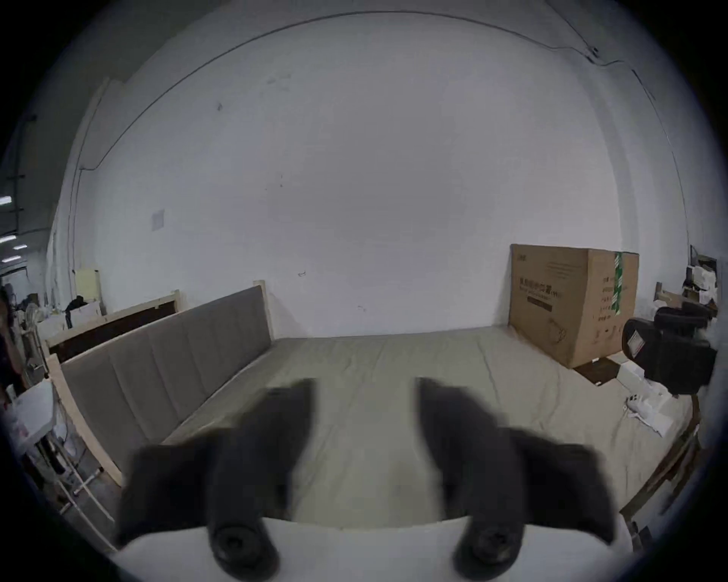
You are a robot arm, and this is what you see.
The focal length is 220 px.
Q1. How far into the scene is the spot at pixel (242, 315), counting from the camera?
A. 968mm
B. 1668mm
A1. A

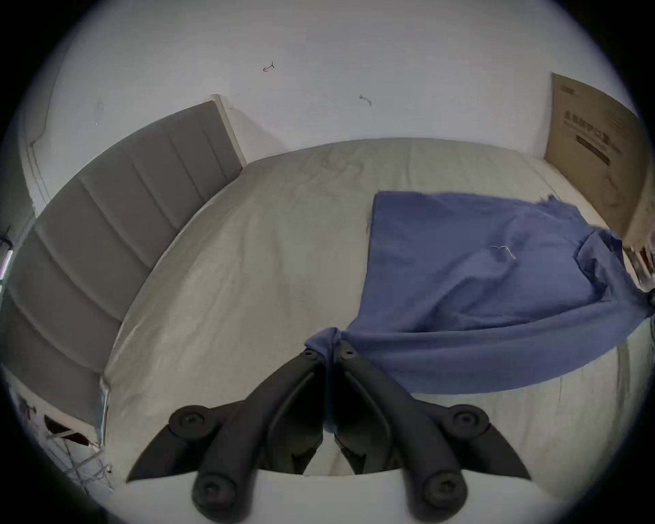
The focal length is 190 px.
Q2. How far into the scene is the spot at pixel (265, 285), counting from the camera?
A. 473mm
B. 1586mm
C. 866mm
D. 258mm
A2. D

